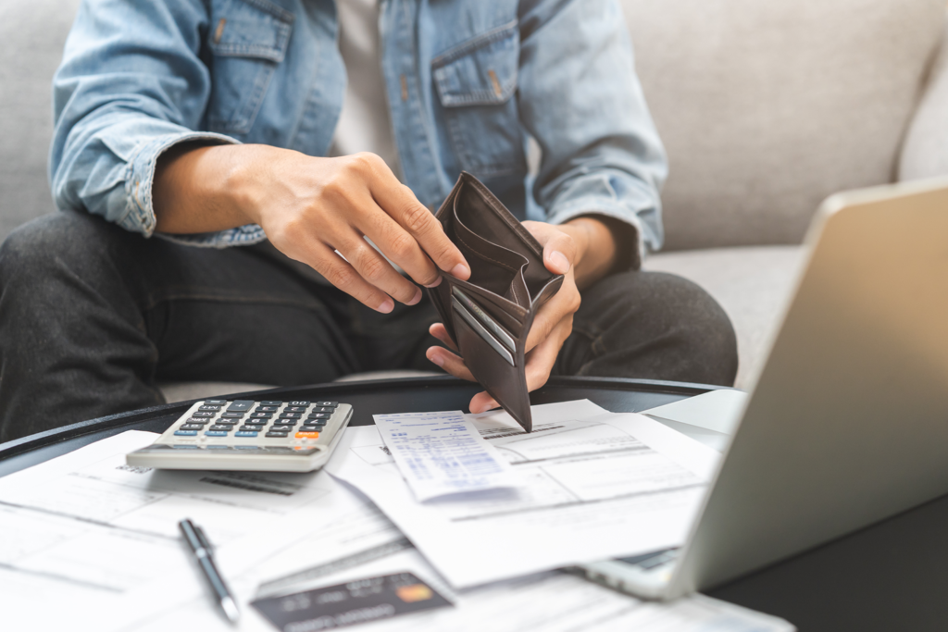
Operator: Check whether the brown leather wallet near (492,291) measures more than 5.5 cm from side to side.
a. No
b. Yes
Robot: b
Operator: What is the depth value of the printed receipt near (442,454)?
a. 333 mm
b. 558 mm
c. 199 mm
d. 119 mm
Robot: b
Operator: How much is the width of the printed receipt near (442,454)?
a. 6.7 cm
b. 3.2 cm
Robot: a
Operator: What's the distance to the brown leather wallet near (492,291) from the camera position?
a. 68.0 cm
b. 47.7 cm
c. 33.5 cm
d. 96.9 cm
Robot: a
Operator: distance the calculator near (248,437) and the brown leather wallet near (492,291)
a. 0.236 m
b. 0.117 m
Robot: a
